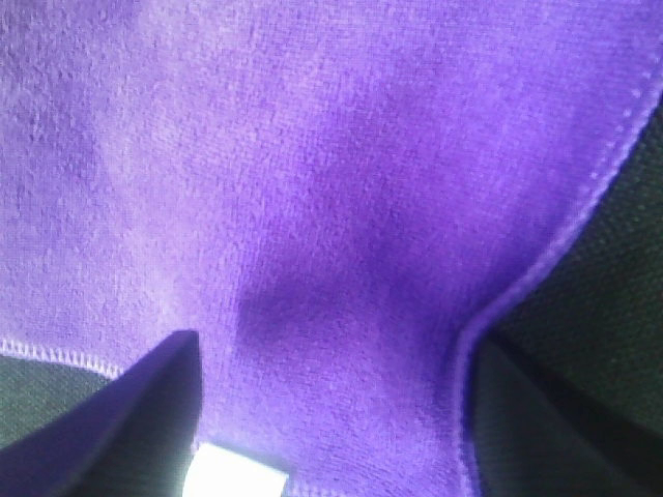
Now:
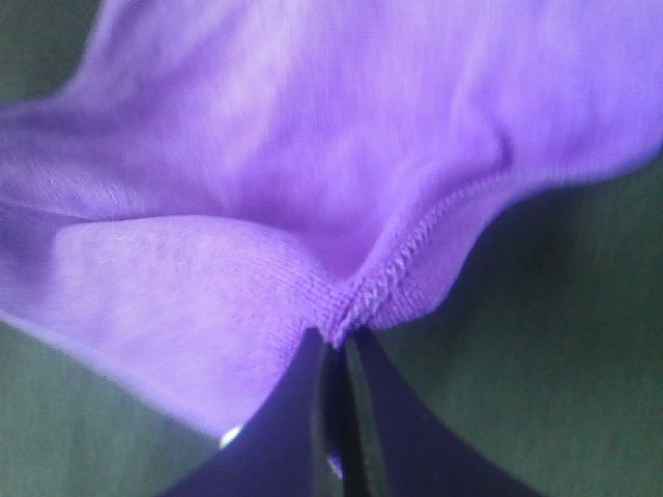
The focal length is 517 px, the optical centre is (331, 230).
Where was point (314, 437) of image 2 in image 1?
on the gripper
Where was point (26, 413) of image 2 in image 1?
out of view
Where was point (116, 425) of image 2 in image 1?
out of view
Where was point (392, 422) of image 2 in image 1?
on the gripper
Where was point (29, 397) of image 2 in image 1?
out of view
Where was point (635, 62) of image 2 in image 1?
out of view
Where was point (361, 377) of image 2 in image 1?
on the gripper
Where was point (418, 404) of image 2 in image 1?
on the gripper
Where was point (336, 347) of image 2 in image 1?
on the gripper
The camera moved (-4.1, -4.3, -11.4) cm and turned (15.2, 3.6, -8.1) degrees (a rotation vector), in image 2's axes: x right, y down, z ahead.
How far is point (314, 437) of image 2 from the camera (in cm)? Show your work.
Same point in image 1: it moves with the camera, so can't triangulate
Depth by eye: about 7.4 cm
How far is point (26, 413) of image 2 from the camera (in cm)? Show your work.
Same point in image 1: out of view, so can't triangulate
Depth by eye: about 30.6 cm
